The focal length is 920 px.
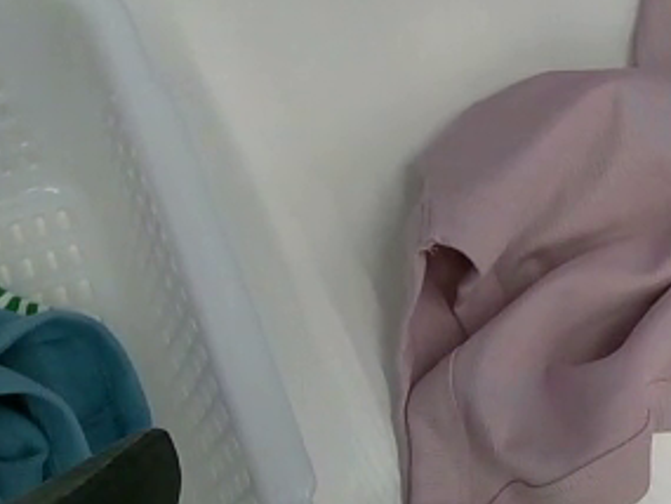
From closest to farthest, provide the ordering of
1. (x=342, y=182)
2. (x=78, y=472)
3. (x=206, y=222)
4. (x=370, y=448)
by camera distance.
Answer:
(x=78, y=472) < (x=206, y=222) < (x=370, y=448) < (x=342, y=182)

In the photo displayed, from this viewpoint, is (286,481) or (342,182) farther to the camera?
(342,182)

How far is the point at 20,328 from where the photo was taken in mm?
335

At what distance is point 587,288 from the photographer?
0.372 meters

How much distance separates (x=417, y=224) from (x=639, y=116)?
0.368 ft

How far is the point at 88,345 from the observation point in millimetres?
353

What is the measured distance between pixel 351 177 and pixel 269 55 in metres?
0.070

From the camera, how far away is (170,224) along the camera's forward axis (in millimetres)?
300

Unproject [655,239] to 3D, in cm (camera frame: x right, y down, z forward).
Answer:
(13.9, -0.6, 38.6)

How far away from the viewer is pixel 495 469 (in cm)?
35.8

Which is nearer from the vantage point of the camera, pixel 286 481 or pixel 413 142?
pixel 286 481

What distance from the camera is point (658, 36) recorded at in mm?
447

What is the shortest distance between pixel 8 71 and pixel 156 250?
89 millimetres

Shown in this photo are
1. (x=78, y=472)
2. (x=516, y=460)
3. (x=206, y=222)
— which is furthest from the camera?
(x=516, y=460)

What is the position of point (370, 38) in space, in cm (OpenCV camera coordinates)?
(1.8, -10.0, 44.5)

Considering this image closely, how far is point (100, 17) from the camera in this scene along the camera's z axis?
321 mm

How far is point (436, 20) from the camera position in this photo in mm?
451

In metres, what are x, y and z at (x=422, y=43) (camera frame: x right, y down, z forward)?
(0.042, -0.098, 0.446)

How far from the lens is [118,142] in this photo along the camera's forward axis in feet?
1.078

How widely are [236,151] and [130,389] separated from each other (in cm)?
12.3

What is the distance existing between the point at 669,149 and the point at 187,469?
24.3 centimetres

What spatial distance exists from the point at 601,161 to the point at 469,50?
0.095 m

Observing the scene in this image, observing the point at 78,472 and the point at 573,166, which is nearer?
the point at 78,472
